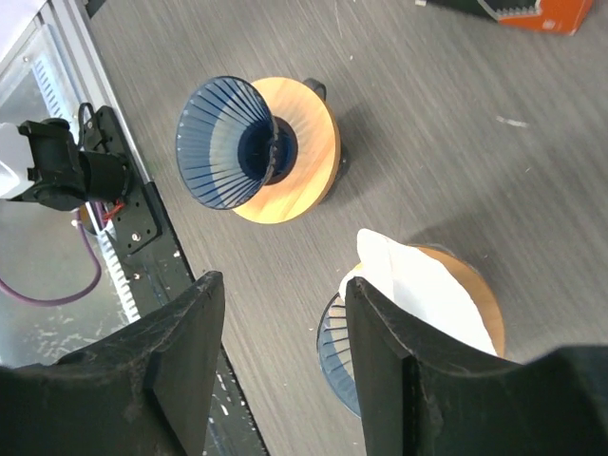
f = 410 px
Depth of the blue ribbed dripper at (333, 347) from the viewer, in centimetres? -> It's roughly 27.3 centimetres from the lens.
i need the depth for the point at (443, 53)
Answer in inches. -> The point at (443, 53) sits about 14.5 inches away.
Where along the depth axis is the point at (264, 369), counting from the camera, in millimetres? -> Around 460 millimetres.
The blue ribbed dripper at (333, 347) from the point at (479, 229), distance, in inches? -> roughly 6.9 inches
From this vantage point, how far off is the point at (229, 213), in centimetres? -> That's 47.5 centimetres.
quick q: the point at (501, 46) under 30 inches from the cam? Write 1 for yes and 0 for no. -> 1
